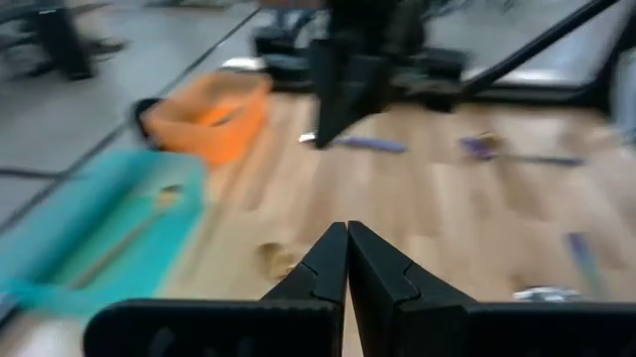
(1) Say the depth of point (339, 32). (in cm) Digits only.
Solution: 26.0
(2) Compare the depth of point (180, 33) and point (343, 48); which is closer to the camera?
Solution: point (343, 48)
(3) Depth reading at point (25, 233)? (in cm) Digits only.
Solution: 29.3
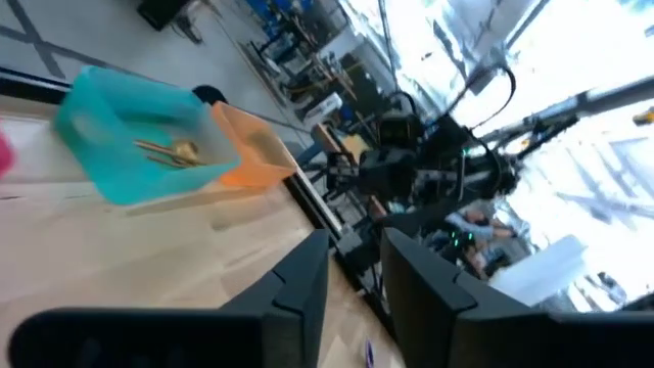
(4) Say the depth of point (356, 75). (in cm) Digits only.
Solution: 477.9
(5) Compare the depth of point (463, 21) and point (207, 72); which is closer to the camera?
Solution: point (207, 72)
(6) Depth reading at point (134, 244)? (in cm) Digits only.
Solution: 31.1
